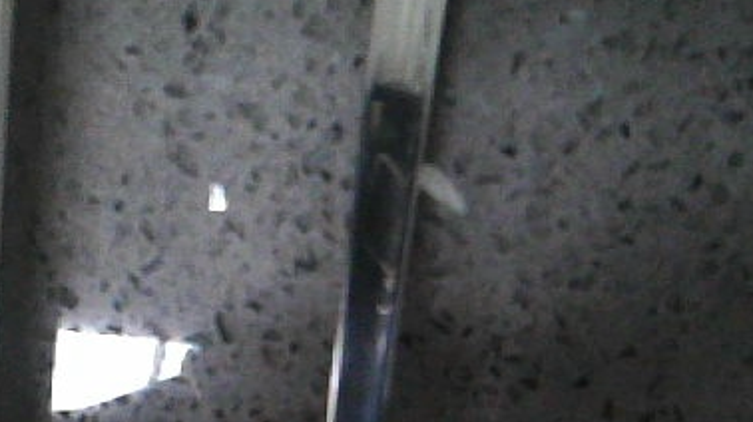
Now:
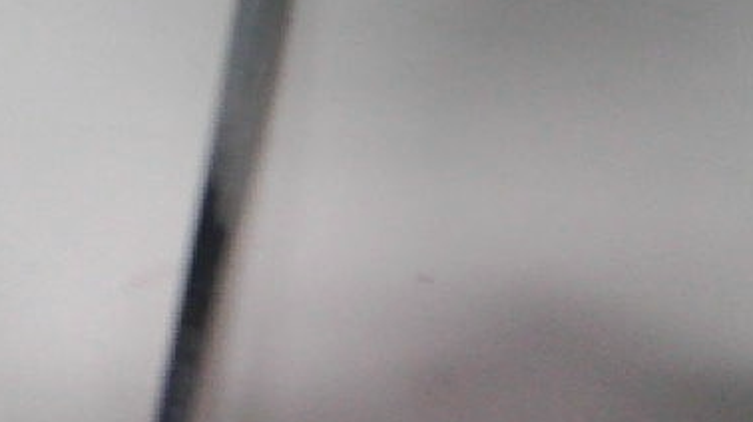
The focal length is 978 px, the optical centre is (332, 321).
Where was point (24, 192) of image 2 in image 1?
out of view
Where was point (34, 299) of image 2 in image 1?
out of view
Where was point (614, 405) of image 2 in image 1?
out of view
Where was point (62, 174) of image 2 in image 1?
out of view
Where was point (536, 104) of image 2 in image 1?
out of view
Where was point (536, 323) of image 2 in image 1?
out of view
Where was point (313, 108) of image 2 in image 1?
out of view
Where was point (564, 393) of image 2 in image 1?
out of view
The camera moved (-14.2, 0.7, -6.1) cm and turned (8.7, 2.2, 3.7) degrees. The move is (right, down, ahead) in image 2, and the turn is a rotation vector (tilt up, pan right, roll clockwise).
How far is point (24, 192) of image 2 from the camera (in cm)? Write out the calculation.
Same point in image 1: out of view, so can't triangulate
Depth by eye ≈ 18.1 cm
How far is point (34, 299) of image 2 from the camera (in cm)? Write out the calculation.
Same point in image 1: out of view, so can't triangulate
Depth by eye ≈ 18.1 cm
